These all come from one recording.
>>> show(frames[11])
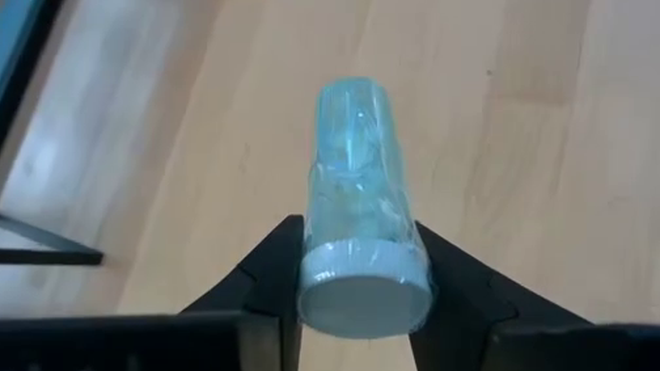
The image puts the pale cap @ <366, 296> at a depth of 76 mm.
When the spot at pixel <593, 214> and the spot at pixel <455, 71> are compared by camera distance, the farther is the spot at pixel <455, 71>.
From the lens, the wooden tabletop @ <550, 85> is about 252 mm away.
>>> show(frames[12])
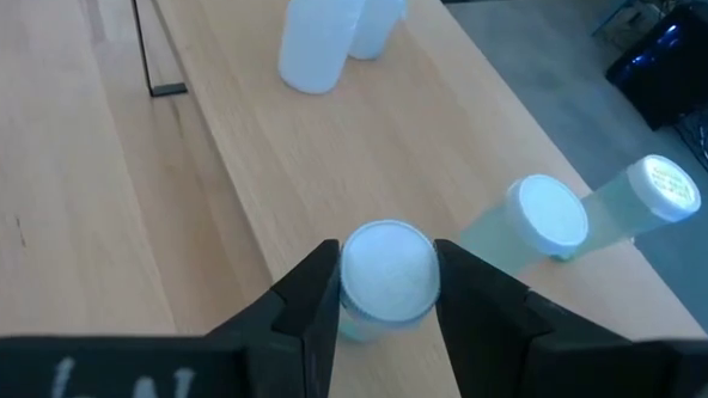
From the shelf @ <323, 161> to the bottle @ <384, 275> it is 95 mm.
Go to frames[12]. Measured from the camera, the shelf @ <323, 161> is 183 mm away.
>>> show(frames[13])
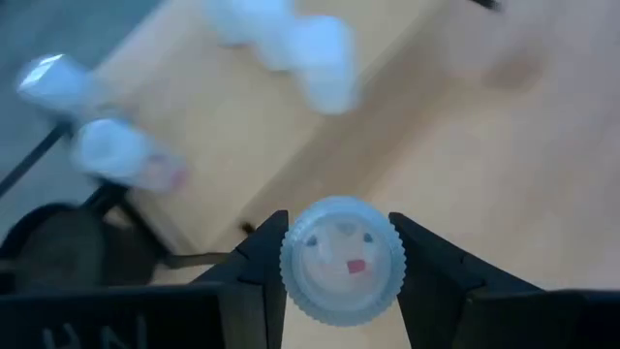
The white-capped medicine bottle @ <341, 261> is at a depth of 85 mm.
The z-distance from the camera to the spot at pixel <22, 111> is 1623 mm.
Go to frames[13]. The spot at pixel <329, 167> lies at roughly 366 mm from the camera.
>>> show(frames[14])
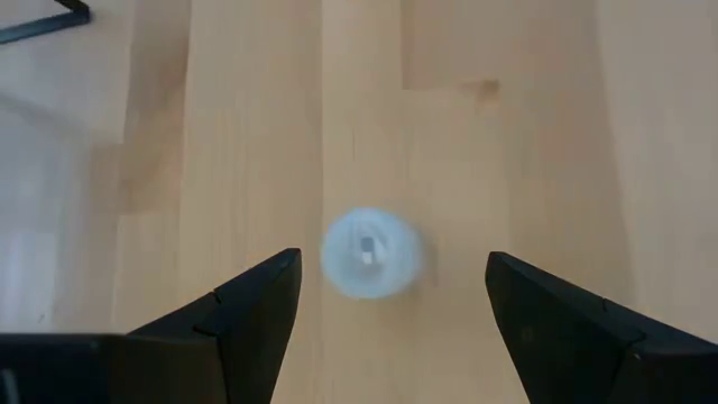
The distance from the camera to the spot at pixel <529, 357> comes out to 84 mm.
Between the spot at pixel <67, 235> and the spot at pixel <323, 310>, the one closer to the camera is the spot at pixel <323, 310>.
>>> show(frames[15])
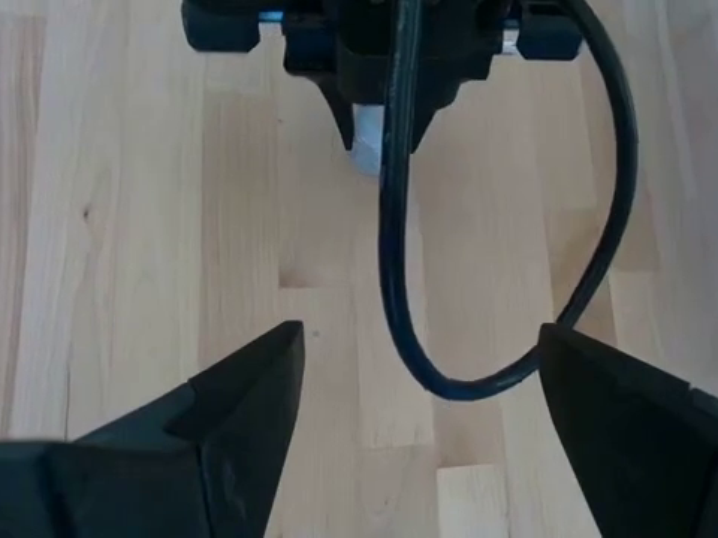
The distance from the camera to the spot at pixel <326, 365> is 301 mm.
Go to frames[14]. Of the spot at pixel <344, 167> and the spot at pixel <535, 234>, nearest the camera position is the spot at pixel <535, 234>.
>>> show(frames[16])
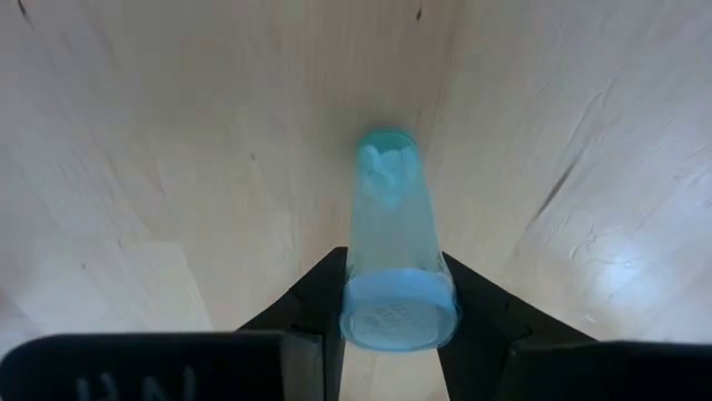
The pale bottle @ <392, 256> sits 79 mm from the camera.
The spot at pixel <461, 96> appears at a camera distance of 106 mm.
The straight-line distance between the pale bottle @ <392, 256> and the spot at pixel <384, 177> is 28 mm.
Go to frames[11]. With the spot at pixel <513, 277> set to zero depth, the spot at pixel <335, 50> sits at 79 mm.
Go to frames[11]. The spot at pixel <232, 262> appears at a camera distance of 306 mm.
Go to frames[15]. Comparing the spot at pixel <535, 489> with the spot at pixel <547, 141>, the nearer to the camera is the spot at pixel <535, 489>.
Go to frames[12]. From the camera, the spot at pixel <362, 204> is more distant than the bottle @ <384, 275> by 79 mm.
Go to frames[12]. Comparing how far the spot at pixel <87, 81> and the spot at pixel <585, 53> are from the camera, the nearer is the spot at pixel <87, 81>.
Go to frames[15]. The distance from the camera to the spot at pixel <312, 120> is 329 mm.
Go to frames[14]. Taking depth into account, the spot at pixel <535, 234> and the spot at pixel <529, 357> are 98 mm apart.
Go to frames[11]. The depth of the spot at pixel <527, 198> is 242 mm.
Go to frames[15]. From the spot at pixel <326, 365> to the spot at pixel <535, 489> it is 157 mm.
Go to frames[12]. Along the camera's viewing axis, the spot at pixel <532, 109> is 1942 mm out.
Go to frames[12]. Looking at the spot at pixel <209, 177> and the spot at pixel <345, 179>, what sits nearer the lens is the spot at pixel <345, 179>.
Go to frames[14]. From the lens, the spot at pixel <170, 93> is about 240 mm away.
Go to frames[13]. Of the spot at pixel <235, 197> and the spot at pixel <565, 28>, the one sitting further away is the spot at pixel <565, 28>.
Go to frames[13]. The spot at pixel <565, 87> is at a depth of 338 mm.
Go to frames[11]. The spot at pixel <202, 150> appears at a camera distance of 340 mm.
